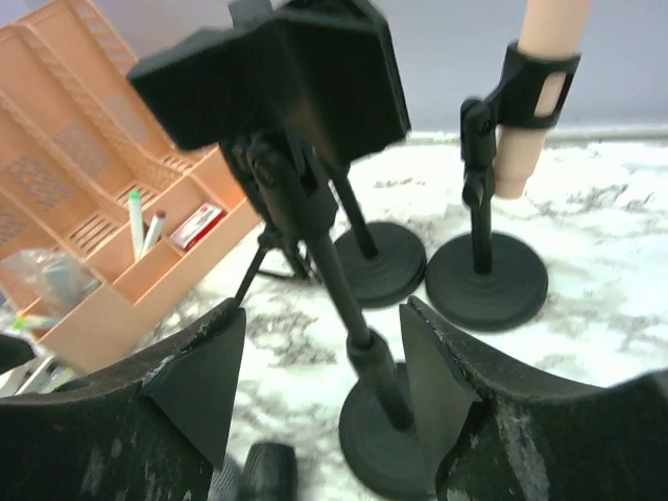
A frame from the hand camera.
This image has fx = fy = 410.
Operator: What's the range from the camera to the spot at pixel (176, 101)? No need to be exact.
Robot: 4 inches
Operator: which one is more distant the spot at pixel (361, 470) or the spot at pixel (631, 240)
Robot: the spot at pixel (631, 240)
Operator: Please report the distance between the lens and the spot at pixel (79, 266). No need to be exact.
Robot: 16 inches
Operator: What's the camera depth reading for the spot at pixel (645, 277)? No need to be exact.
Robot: 14 inches
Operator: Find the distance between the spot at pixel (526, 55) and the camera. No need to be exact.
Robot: 10 inches
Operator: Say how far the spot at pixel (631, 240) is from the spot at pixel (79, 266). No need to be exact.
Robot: 21 inches
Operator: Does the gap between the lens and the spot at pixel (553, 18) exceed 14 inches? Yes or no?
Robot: no
